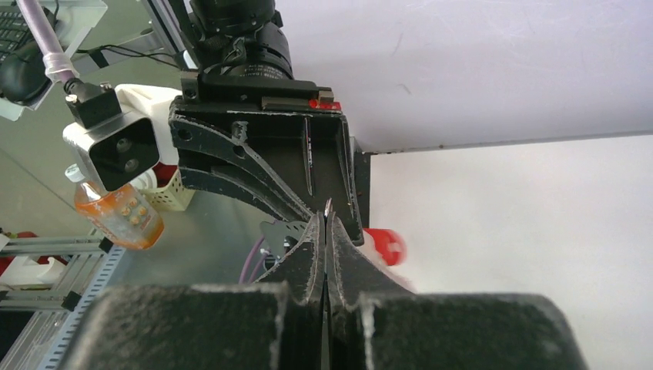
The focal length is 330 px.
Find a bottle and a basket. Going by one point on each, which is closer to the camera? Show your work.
Bottle: at (118, 211), depth ≈ 58.2 cm
Basket: at (169, 198), depth ≈ 68.3 cm
Compare the depths: 58.2 < 68.3
Closer: bottle
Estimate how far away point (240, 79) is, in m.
0.193
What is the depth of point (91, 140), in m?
0.183
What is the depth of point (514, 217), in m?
0.560
